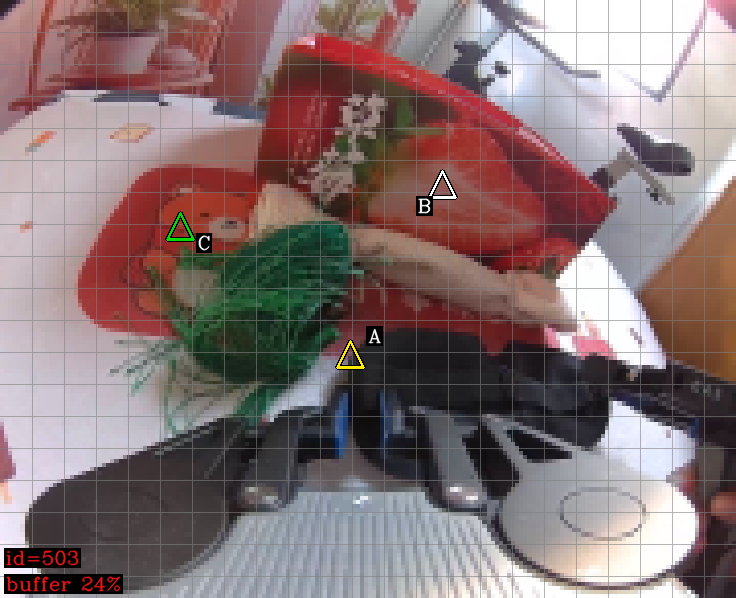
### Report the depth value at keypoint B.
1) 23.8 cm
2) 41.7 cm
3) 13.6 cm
1

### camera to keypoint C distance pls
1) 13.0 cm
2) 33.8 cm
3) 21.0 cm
3

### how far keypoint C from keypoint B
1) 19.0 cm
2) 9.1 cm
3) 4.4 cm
1

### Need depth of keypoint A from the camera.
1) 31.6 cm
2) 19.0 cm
2

